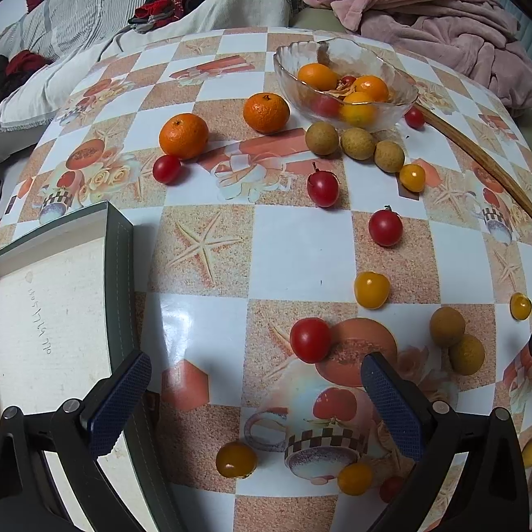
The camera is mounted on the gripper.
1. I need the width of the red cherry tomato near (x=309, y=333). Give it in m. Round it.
~0.02m
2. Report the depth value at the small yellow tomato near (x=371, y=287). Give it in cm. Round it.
~13cm
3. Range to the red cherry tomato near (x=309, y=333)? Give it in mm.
~122mm
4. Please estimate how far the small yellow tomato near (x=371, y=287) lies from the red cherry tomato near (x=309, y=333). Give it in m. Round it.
~0.04m
